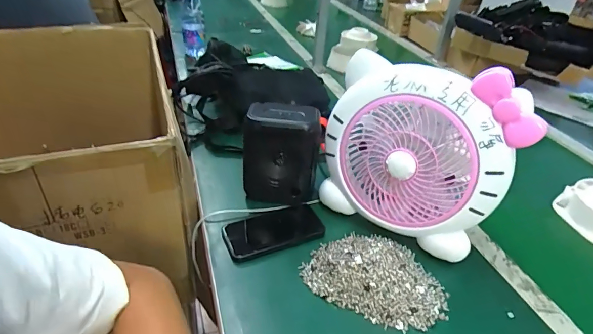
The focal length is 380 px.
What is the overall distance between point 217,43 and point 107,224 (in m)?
0.435

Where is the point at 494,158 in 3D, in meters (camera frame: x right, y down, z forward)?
(0.245, -0.010, 0.474)

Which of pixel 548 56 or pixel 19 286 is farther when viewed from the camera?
pixel 548 56

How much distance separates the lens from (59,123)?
2.825ft

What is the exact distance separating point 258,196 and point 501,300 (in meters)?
0.376

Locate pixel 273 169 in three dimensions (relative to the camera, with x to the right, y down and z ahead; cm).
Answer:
(-3.5, 0.4, 59.6)

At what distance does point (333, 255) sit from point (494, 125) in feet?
0.870

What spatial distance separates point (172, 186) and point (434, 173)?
0.358 m

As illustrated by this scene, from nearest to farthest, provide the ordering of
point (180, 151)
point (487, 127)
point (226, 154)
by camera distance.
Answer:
point (487, 127) → point (180, 151) → point (226, 154)

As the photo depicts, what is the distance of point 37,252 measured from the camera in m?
0.298

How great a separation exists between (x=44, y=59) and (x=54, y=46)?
0.038 m

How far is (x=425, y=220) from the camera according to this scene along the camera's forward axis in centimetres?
53.4

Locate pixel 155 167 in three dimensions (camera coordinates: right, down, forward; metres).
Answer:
(-0.186, 0.001, 0.503)

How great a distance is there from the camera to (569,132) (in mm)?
985

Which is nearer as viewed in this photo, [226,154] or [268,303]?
[268,303]

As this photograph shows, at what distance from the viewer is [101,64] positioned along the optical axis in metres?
0.815

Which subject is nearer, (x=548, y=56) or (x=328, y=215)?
(x=328, y=215)

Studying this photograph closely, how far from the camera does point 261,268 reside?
0.517 meters

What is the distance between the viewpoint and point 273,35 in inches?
49.11

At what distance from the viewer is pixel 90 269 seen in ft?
1.080

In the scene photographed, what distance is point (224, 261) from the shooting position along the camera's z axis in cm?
52.1

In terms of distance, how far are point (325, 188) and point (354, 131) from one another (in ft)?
0.385

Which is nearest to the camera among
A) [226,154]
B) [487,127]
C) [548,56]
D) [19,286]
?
[19,286]
